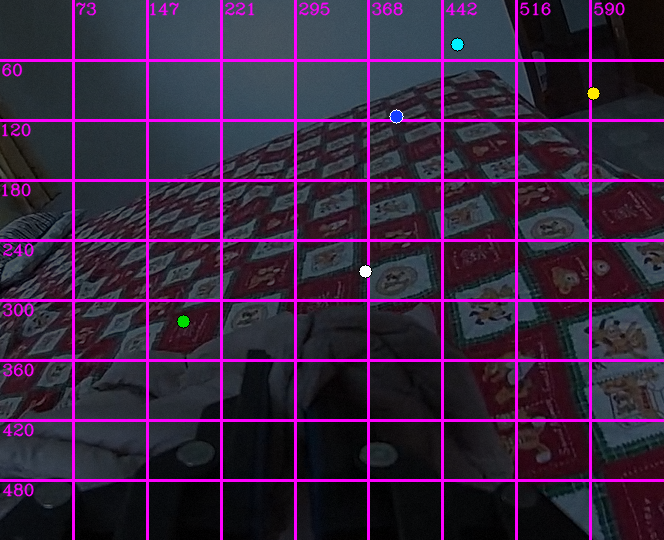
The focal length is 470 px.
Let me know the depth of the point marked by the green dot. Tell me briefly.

0.645m.

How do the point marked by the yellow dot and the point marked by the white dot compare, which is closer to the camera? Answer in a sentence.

The point marked by the white dot sits closer.

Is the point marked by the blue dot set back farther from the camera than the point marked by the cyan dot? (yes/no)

No

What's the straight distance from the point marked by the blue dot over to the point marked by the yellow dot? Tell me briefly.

Around 2.128m.

